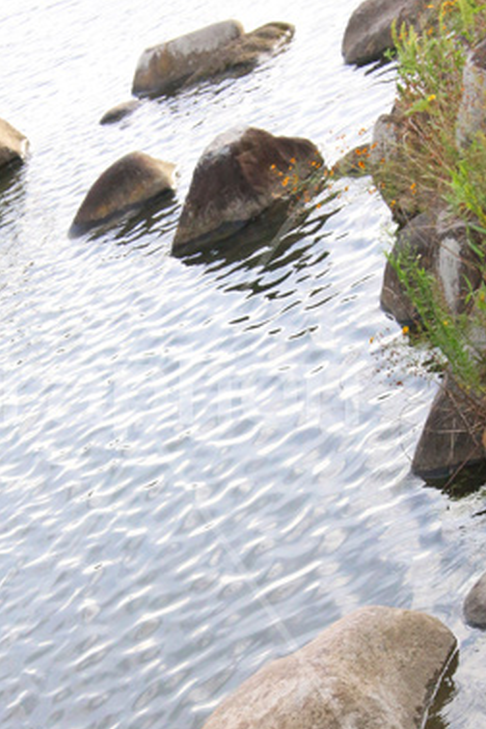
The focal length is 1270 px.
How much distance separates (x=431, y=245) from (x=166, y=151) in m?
7.95

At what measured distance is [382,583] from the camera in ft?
27.2

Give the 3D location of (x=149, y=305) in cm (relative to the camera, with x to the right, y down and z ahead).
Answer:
(-102, -64, 1381)

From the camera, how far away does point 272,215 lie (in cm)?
1439

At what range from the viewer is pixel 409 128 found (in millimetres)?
11966

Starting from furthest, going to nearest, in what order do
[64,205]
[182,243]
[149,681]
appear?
[64,205] > [182,243] > [149,681]

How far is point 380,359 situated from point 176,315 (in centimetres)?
315

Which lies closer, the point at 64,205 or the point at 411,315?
the point at 411,315

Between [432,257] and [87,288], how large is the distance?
5.69 meters

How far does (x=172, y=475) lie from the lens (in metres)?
10.7

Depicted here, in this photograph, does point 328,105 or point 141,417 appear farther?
point 328,105

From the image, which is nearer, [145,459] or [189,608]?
[189,608]

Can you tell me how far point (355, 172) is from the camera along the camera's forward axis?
45.7 ft

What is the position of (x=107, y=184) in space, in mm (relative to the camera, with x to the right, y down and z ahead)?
(-1794, -2372, 16805)

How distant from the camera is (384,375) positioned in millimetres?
10587

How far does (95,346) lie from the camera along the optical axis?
44.3 feet

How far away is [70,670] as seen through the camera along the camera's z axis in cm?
899

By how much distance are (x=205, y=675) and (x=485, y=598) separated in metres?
1.95

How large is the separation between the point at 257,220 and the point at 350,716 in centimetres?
838

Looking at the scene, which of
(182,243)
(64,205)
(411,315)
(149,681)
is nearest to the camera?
(149,681)

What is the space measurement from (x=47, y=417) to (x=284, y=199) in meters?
3.85

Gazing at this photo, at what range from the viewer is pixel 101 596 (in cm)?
960

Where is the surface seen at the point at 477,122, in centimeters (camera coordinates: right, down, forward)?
(187, -193, 1045)
